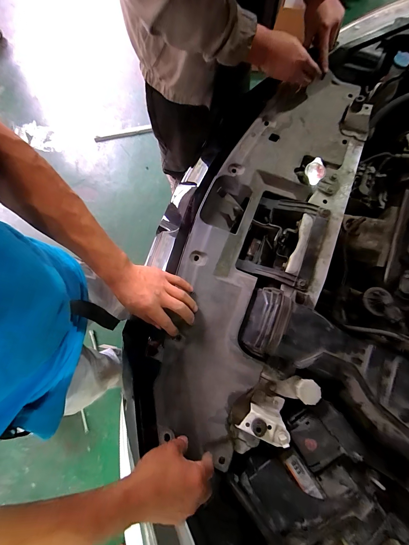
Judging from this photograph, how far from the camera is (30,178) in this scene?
0.315m

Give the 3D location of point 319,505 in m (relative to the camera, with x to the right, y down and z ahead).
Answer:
(0.181, 0.365, 0.384)

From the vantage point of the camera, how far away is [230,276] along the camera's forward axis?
1.646 feet

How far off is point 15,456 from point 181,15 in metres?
1.598

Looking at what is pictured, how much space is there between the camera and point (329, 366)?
41.1 centimetres

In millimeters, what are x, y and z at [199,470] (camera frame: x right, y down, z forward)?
(-7, 261, 325)

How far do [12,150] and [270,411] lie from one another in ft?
1.768

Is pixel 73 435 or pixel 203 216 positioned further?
pixel 73 435

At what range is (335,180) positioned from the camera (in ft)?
1.715

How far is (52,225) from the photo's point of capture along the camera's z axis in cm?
35.0

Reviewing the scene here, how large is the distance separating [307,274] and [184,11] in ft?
1.543

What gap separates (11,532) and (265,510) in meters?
0.343

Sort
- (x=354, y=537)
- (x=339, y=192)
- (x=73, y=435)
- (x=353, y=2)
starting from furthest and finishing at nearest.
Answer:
1. (x=353, y=2)
2. (x=73, y=435)
3. (x=339, y=192)
4. (x=354, y=537)

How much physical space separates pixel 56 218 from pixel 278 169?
0.433 metres

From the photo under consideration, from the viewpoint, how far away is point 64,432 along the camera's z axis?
1.191 m

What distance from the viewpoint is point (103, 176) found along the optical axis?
148.6 centimetres

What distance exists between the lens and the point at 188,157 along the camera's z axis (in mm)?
852

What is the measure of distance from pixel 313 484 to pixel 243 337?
0.251m

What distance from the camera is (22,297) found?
279mm

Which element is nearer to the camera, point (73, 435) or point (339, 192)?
point (339, 192)

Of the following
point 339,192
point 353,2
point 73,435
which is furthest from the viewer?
point 353,2

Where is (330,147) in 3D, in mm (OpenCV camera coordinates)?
(273, -272, 533)

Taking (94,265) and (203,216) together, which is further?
(203,216)
